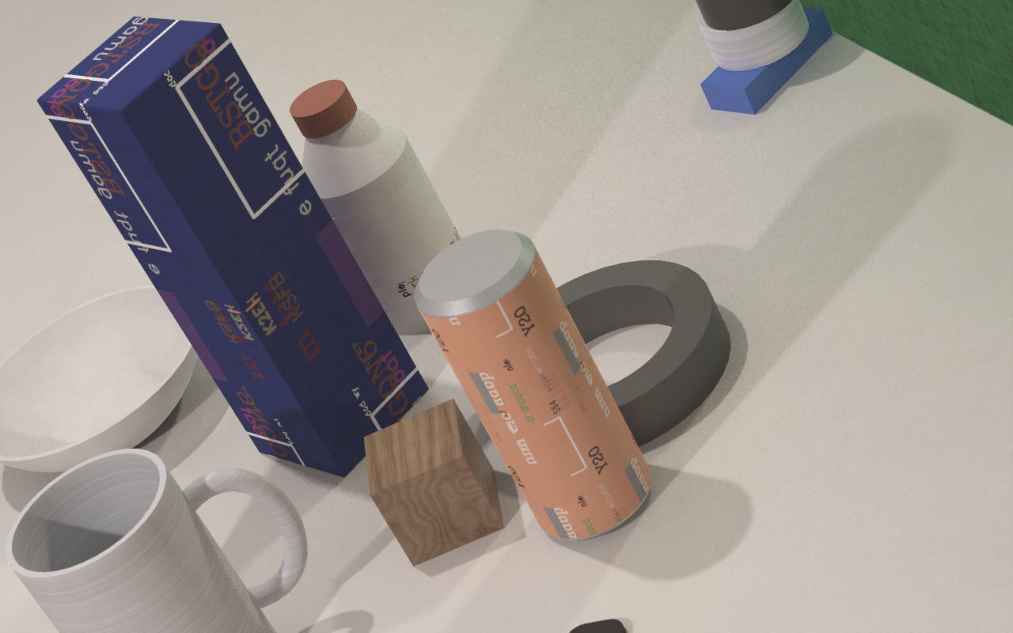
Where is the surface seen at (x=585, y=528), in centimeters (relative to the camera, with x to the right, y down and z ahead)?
(3.3, 8.9, 98.6)

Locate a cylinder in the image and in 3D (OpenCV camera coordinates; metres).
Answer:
(757, 39), at (0.128, -0.141, 1.200)

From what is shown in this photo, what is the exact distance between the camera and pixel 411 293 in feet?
3.82

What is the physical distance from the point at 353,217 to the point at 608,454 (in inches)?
9.02

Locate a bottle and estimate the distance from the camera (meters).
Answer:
(373, 196), 1.135 meters

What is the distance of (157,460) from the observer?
38.68 inches

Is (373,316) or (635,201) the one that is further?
(635,201)

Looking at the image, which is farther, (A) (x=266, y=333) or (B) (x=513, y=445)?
(A) (x=266, y=333)

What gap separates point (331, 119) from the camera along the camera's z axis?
3.695ft

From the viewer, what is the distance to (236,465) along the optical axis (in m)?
1.15

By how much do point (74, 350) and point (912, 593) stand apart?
1.805 ft

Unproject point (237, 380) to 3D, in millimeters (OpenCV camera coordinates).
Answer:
(-127, 30, 1109)

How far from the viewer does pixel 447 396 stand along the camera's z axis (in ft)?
3.69

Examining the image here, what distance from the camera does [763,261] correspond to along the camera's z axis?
43.39 inches

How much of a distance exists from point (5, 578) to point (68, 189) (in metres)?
0.39

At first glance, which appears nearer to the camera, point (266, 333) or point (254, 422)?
point (266, 333)

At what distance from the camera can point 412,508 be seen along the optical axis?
1.01 meters

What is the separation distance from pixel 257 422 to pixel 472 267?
22.8 cm

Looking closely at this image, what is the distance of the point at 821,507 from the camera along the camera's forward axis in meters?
0.95
